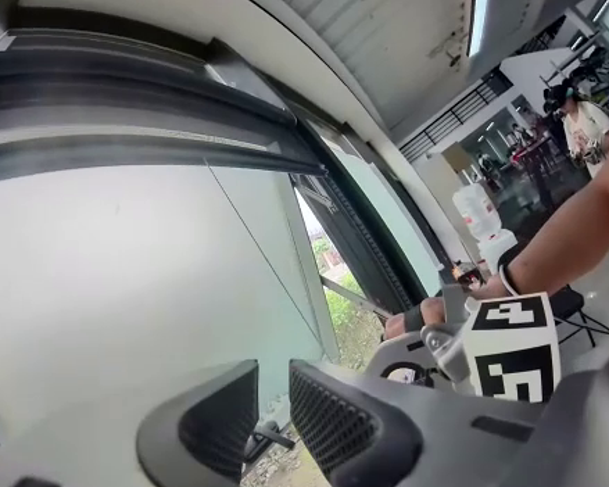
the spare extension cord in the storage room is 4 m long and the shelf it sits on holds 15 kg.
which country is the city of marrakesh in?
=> marrakesh is in morocco.
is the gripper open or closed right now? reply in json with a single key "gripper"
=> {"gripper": "open"}
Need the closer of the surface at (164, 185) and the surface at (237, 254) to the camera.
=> The surface at (164, 185)
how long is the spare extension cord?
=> 4 m
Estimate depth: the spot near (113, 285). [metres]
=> 0.244 m
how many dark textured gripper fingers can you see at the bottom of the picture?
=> there are two of them.
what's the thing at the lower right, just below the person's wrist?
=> a white block with black square markers
